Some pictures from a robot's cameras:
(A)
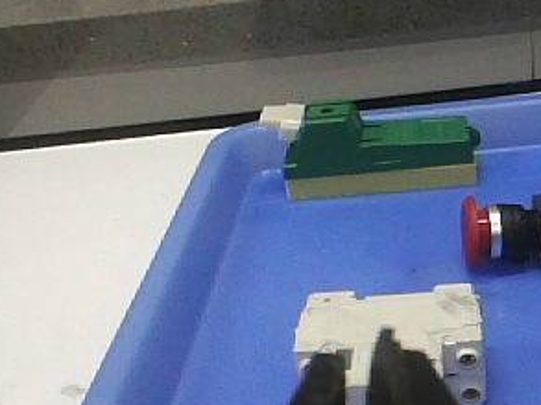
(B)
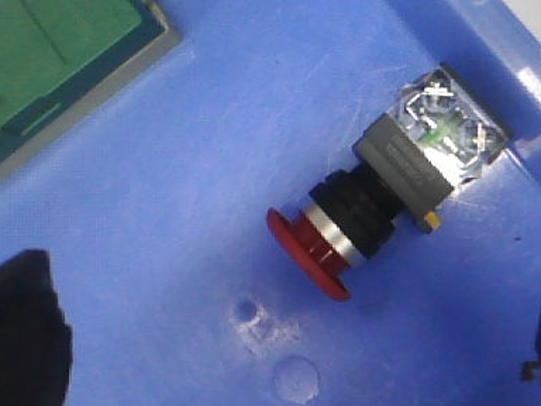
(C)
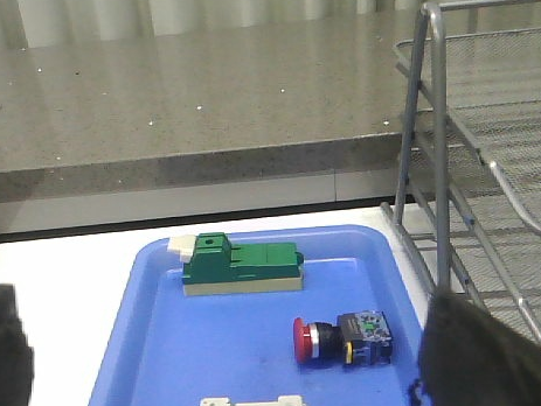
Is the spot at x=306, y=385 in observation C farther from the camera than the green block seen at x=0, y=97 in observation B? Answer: Yes
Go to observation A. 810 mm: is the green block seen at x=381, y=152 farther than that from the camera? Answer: No
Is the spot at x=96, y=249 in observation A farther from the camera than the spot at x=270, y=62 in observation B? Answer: Yes
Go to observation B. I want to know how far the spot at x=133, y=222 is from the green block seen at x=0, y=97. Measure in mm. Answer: 63 mm
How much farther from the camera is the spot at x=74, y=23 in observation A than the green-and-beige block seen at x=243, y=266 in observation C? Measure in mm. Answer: 125 mm
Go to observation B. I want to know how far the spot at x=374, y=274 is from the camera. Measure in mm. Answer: 242 mm
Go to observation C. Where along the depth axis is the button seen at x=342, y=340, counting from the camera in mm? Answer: 470 mm
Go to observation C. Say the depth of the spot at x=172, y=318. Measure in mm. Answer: 545 mm
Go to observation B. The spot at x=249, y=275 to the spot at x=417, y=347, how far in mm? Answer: 63 mm
